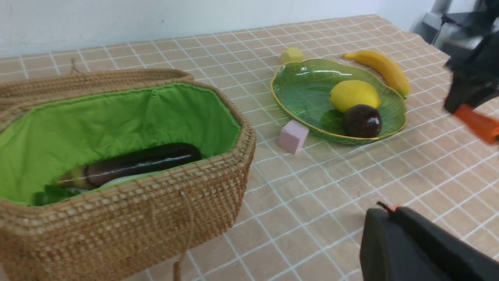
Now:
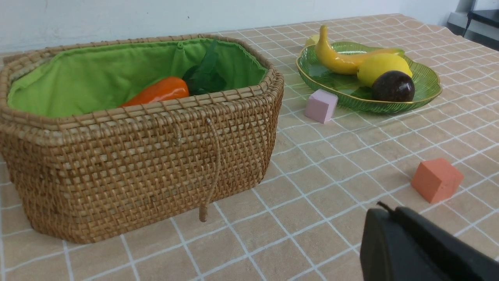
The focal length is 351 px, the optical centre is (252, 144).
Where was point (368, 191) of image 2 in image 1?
[331, 234]
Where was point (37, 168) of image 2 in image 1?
[17, 248]
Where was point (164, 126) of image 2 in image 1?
[139, 203]
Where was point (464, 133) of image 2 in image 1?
[423, 165]
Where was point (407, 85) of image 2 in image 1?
[375, 119]
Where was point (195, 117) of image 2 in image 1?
[169, 191]
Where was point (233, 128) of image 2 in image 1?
[206, 193]
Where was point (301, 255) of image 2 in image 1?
out of view
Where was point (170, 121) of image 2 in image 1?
[144, 198]
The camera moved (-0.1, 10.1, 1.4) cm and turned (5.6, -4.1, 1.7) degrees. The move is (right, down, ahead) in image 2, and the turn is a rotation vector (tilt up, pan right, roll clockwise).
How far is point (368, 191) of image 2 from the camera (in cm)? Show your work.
Match in image 1: (331, 234)
Lens distortion: small
Without the rotation = (331, 234) rotated by (-5.6, 4.1, -1.7) degrees = (364, 271)
Shift in y = 271 - 191 = 80 px
Pixels from centre = 271 - 144 = 127 px
Depth = (focal length * move down - pixels from centre * move ahead) / shift = (351 * 10.1 - 127 * 1.4) / 80 = (3545.1 - 177.8) / 80 = 3367.3 / 80 = 42.1 cm
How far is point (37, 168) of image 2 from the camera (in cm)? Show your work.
Match in image 1: (17, 248)
Lens distortion: small
Without the rotation = (17, 248) rotated by (-5.6, 4.1, -1.7) degrees = (48, 288)
Shift in y = 288 - 168 = 120 px
Pixels from centre = 288 - 144 = 144 px
Depth = (focal length * move down - pixels from centre * move ahead) / shift = (351 * 10.1 - 144 * 1.4) / 120 = (3545.1 - 201.6) / 120 = 3343.5 / 120 = 27.9 cm
